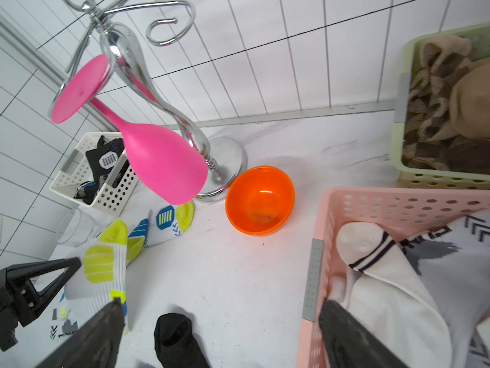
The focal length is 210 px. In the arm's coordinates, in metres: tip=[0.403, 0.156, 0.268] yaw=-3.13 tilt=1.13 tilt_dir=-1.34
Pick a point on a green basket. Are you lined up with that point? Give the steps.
Green basket: at (399, 139)
Going straight down, the gripper lands at: (300, 341)
Gap right in the picture ≈ 0.163 m
Gap up in the picture ≈ 0.180 m
Picture right, in the arm's axes = (cos(yaw), sin(yaw)) = (cos(-3.13), sin(-3.13)) = (-1.000, -0.012)
Picture up, in the arm's axes = (-sin(yaw), cos(yaw)) = (0.012, -1.000)
Move = gap right · picture right + gap up · picture up = 0.163 · (-1.000, -0.012) + 0.180 · (0.012, -1.000) = (-0.161, -0.182) m
New position = tip + move = (0.403, 0.156) + (-0.161, -0.182) = (0.242, -0.026) m
Distance to move = √((-0.161)² + (-0.182)²) = 0.243 m
Lined up (within 0.02 m)? 0.243 ≥ 0.02, so no
